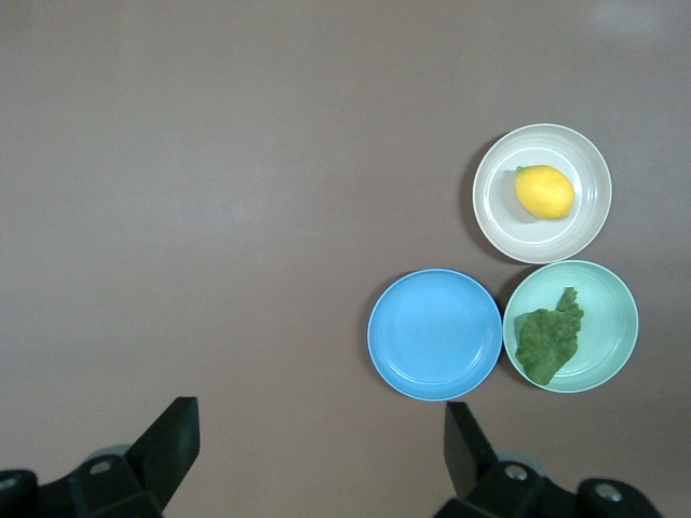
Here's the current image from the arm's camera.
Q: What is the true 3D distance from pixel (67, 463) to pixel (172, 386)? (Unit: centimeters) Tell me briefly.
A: Straight-line distance, pixel (67, 463) to pixel (172, 386): 22 cm.
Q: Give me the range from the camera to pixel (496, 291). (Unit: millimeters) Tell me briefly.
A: Seen from the camera, pixel (496, 291) lies at a depth of 628 mm.
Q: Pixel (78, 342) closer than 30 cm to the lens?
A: No.
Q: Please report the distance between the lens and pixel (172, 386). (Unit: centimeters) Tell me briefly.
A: Looking through the camera, pixel (172, 386) is about 65 cm away.
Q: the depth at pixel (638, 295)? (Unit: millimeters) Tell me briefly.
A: Seen from the camera, pixel (638, 295) lies at a depth of 624 mm.
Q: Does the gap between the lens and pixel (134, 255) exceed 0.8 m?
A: No.
